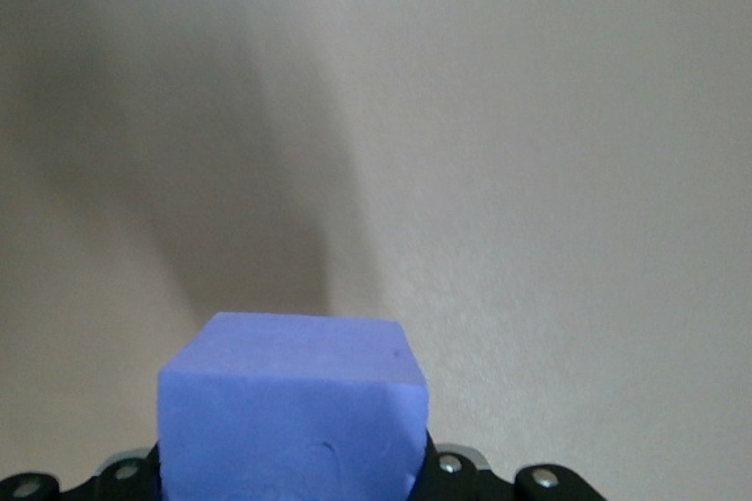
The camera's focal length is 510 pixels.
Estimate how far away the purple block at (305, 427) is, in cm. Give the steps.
Real size ~ 5.8 cm
Edges: (159, 427), (425, 427)
Size in pixels = 425 - 159 = 266 px
Distance = focal length * real size / size in pixels = 510 * 5.8 / 266 = 11.1 cm
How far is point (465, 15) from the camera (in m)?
0.23
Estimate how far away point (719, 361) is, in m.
0.24
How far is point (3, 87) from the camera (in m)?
0.23
